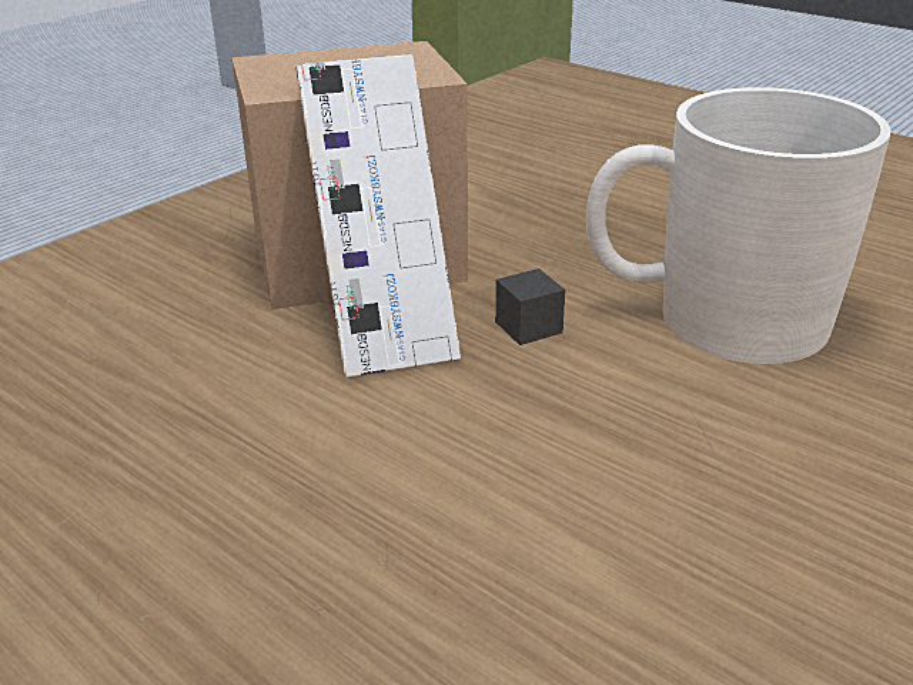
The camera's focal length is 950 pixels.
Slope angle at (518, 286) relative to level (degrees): 1
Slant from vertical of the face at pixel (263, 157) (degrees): 0
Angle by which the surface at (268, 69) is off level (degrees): 0
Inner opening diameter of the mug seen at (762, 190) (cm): 8.8
